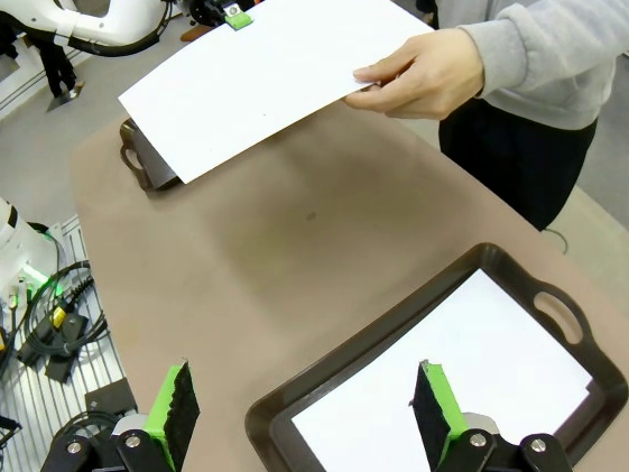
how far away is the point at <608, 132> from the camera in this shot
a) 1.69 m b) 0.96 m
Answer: a
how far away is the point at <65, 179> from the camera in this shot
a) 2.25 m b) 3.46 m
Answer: a
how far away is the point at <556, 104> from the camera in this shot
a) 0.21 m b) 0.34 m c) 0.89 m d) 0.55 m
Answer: d
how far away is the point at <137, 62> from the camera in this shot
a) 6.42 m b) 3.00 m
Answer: b
